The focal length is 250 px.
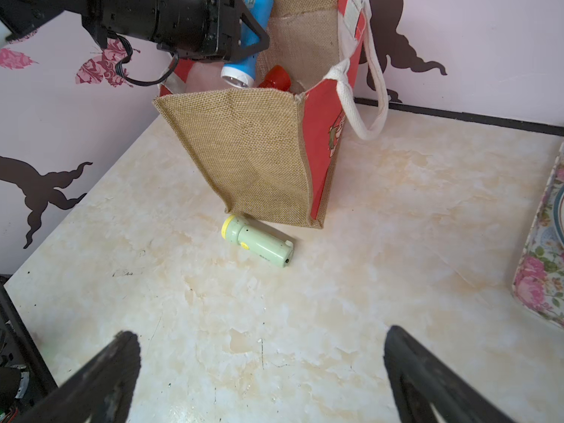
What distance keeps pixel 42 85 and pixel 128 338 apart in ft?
2.367

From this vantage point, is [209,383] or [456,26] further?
[456,26]

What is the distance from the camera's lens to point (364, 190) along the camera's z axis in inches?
17.54

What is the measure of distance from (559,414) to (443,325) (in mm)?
108

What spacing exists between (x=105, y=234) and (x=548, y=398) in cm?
71.6

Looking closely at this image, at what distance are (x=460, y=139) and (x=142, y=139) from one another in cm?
73.3

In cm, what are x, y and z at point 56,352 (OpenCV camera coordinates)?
(-40.1, 23.2, 42.2)

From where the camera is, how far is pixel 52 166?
58.3cm

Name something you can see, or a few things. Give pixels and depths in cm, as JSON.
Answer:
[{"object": "white handle", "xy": [342, 87], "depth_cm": 24.8}, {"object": "floral tray", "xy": [541, 281], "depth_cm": 33.3}, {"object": "green flashlight", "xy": [258, 243], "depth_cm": 40.0}, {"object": "table", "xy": [377, 257], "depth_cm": 38.8}]

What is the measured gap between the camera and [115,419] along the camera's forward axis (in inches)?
3.07

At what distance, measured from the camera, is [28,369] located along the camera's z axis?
40.6 cm

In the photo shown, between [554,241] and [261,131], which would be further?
[554,241]

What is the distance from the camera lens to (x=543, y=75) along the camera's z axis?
421 mm

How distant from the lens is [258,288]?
0.401 metres

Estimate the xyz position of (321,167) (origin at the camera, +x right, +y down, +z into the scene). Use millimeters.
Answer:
(56, -60, 371)

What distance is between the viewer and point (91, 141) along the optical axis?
63.6cm

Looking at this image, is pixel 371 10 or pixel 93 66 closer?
pixel 371 10

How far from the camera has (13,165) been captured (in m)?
0.519
